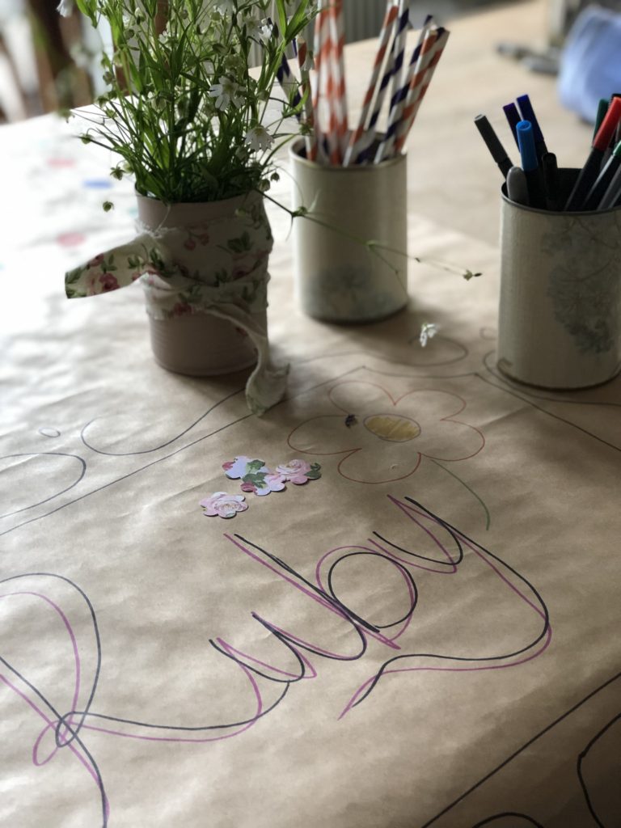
* **depth at the blue and white striped straw at <403, 95>:** 0.947 metres.
* **the tin can vase at <207, 268> observed depth:** 0.901 metres.
* **Euclidean distance the floral fabric ribbon at <199, 281> to the blue pen at <530, 164>:** 0.214 metres.
